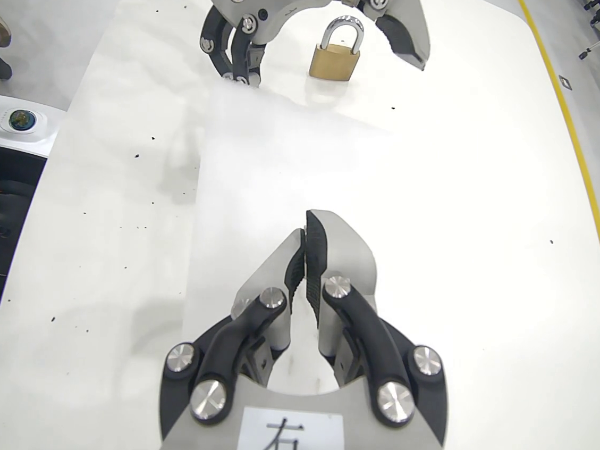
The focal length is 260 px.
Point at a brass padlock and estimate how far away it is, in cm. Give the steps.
Position in the image: (332, 61)
Endpoints: (330, 79), (347, 15)
Size in the image = sqrt((347 - 330)^2 + (79 - 15)^2) = 66 px
Physical size ≈ 6.0 cm
Distance = focal length * physical size / size in the image = 260 * 6.0 / 66 = 23.6 cm
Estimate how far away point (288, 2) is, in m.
0.135
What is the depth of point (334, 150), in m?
0.245
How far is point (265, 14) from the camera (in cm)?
14.2
